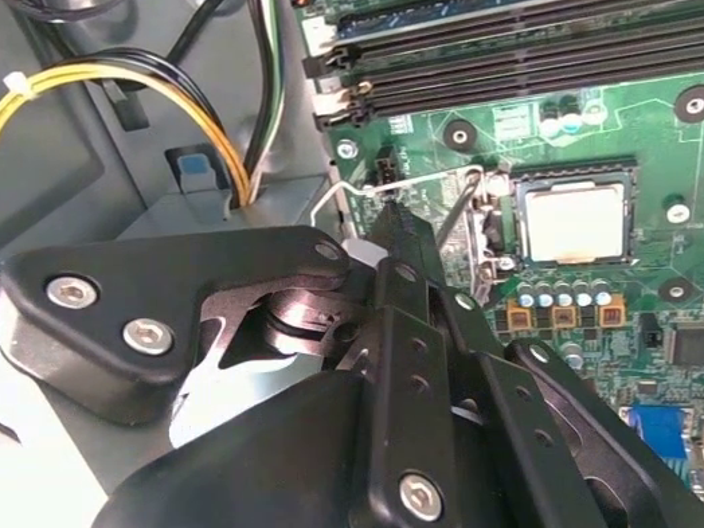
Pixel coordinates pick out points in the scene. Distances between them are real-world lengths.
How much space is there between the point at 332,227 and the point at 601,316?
0.12 m

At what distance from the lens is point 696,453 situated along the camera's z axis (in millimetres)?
242

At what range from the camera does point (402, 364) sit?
0.288ft

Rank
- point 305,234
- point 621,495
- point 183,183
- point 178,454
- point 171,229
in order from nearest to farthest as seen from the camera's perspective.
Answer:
point 178,454 < point 621,495 < point 305,234 < point 171,229 < point 183,183

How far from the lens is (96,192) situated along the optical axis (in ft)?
0.79

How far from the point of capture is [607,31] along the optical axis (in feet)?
0.53

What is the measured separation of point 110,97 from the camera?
0.23 m

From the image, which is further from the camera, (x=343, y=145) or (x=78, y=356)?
(x=343, y=145)

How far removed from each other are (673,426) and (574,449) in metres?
0.17

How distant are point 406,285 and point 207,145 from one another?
15.2cm

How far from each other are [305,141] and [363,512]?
18.1 centimetres

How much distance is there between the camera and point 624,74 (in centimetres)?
16.5

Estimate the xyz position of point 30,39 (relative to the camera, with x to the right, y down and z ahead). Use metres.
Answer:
(-0.127, -0.089, 0.210)

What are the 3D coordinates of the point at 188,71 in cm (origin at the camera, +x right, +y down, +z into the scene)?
(-6.7, -7.9, 22.0)

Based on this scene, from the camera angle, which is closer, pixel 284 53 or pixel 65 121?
pixel 284 53

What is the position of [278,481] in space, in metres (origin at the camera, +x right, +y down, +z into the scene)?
(-0.009, 0.027, 0.066)

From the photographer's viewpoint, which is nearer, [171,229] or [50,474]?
[50,474]

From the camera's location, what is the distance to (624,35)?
6.24 inches

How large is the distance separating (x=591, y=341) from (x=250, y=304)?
185 mm

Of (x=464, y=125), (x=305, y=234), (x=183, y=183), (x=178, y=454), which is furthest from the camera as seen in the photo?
(x=183, y=183)

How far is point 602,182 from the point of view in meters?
0.19

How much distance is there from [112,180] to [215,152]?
0.06 meters

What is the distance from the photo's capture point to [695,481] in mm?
231
